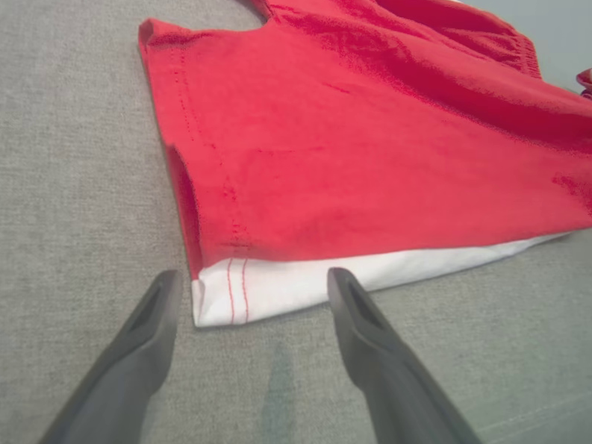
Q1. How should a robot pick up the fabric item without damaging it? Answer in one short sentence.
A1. Pinch an edge of the fabric gently and lift it slowly so it doesn't snag or stretch.

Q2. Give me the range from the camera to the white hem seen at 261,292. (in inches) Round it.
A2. 5

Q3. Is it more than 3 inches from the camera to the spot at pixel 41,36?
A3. yes

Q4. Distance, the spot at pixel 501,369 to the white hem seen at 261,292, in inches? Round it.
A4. 5

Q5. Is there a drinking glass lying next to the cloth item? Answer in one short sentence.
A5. No, there is no drinking glass next to the cloth item.

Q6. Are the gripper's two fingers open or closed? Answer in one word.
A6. Open

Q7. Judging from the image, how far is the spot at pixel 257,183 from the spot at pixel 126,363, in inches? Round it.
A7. 4

